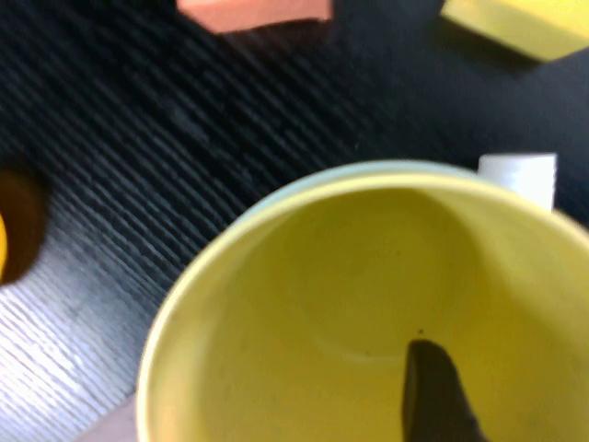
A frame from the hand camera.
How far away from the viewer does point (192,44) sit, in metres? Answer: 0.172 m
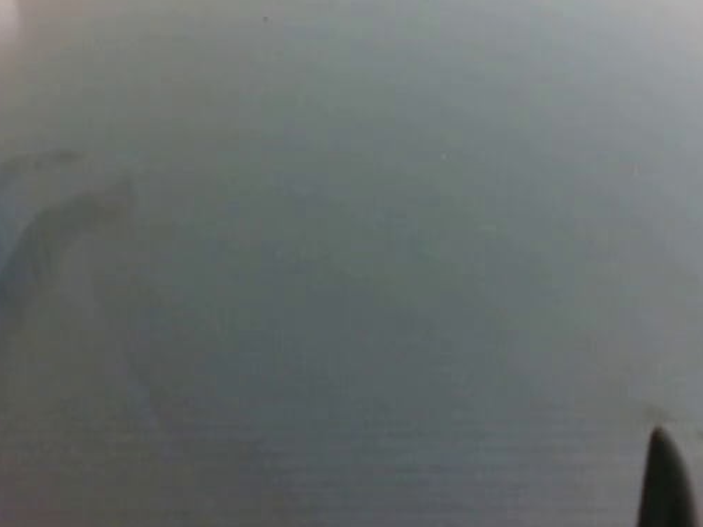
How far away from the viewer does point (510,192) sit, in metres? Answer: 0.289 m
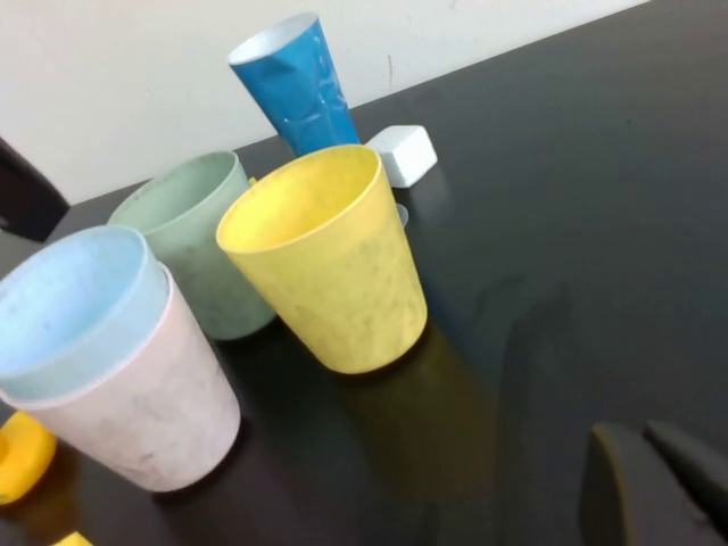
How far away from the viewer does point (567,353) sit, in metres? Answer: 0.266 m
